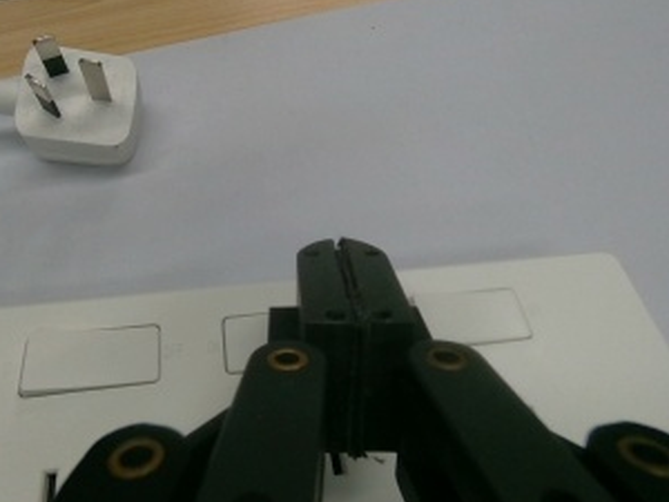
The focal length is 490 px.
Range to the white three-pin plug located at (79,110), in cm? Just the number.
14.9

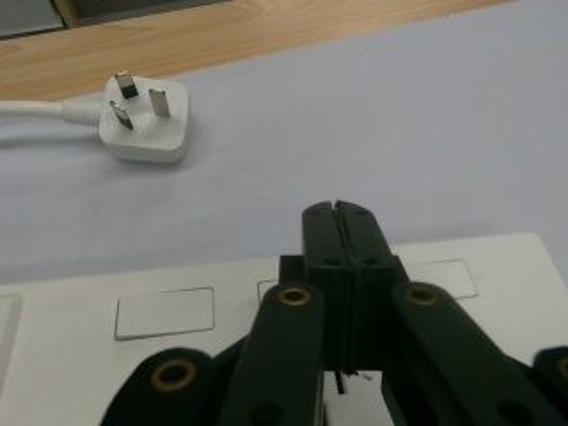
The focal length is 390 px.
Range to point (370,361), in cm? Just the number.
7.9

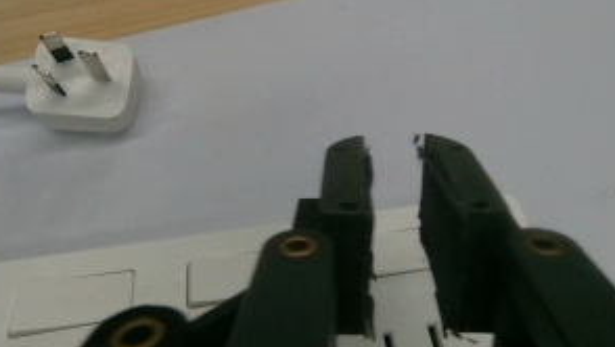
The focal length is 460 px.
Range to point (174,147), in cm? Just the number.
19.3

